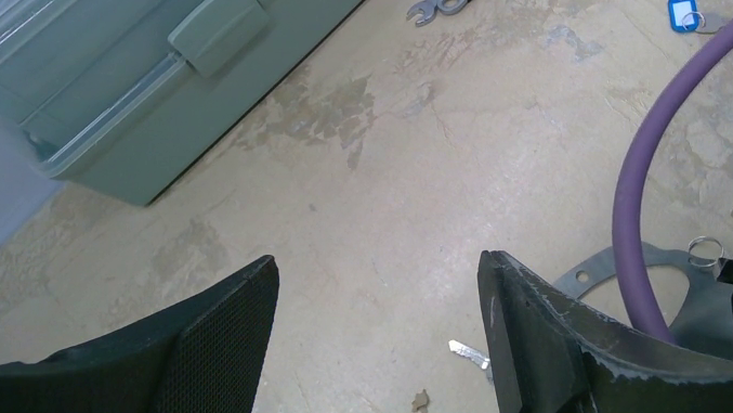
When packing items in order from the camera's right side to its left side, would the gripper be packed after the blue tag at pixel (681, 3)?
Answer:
Yes
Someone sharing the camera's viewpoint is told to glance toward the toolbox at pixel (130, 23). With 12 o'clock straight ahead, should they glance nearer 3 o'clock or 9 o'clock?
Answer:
9 o'clock
